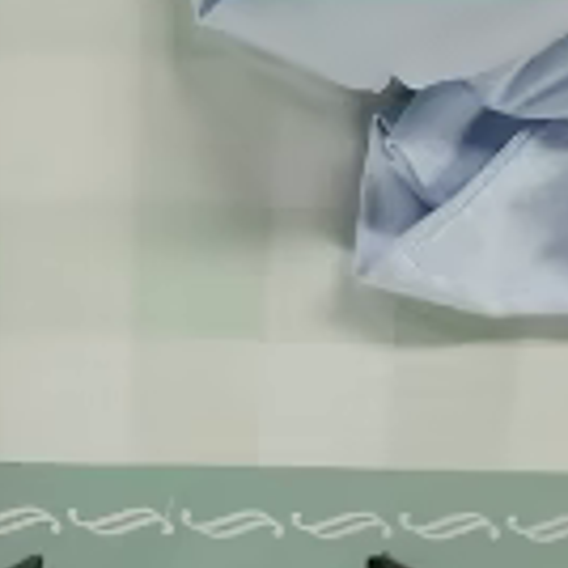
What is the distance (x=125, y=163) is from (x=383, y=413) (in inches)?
4.63

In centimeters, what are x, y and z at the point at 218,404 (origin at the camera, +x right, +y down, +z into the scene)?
(-2.1, 4.0, 31.7)

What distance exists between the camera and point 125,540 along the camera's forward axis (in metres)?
0.317

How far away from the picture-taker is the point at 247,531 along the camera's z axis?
32.4cm

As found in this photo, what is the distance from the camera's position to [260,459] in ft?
1.056

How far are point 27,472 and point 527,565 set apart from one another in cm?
17.8

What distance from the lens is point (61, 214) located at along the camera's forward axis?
299 millimetres

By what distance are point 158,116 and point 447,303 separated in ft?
0.351

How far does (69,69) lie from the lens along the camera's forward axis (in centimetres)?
29.4

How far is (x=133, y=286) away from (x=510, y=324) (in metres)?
0.125

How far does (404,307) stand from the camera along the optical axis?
0.323m

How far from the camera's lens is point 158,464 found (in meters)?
0.317

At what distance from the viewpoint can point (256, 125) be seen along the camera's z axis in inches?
12.04

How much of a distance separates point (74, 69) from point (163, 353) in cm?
9.1

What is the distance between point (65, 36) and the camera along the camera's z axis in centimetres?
29.2

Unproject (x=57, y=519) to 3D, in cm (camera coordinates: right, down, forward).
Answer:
(-7.5, 7.8, 31.2)

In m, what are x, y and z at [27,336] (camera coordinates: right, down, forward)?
(-0.081, 0.016, 0.303)

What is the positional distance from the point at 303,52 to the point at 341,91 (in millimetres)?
19
